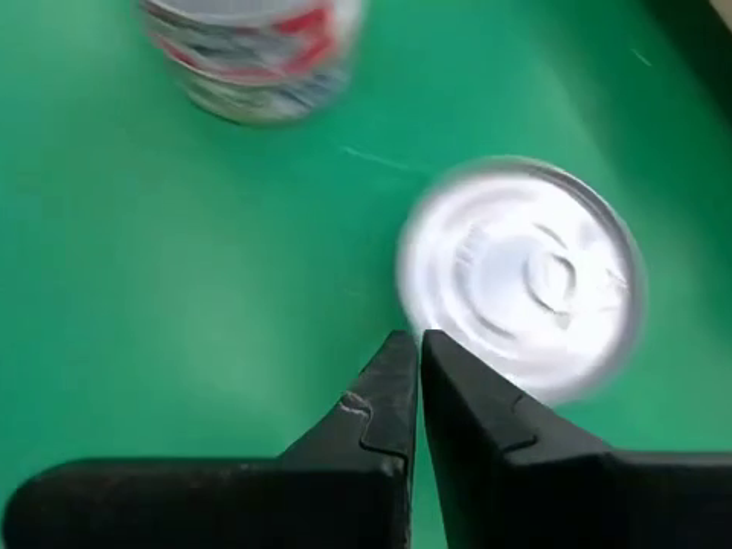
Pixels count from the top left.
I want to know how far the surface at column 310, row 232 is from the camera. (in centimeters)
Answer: It's roughly 20.1cm from the lens.
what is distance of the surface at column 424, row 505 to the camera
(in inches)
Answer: It's about 7.0in away.
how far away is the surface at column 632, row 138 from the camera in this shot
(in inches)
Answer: Somewhere near 8.8in.
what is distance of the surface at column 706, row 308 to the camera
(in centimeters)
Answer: About 20.4cm.
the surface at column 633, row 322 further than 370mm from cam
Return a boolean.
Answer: false
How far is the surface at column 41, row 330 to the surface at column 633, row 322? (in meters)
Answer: Somewhere around 0.212m.
